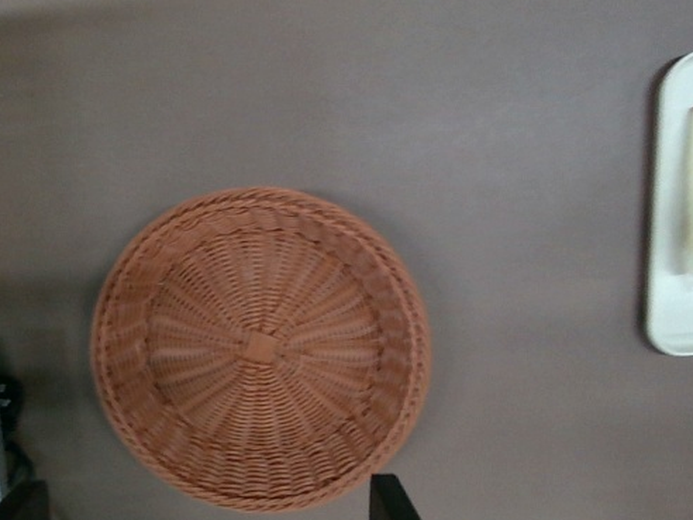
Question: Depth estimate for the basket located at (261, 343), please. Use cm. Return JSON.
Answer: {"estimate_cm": 51.7}

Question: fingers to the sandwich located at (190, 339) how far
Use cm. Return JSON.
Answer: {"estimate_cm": null}

